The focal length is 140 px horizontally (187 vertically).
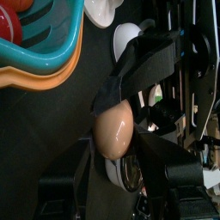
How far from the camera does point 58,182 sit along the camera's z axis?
0.228 feet

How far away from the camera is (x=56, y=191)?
2.70 inches

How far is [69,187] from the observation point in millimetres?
69

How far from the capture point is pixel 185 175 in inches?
2.81

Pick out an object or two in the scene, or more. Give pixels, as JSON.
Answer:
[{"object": "egg", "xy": [113, 129]}]
